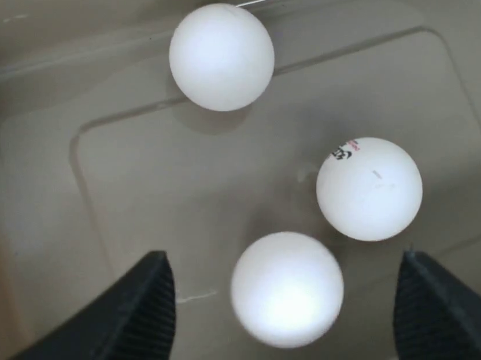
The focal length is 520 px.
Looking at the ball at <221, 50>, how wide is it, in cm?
about 4.0 cm
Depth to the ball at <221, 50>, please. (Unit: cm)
about 18.7 cm
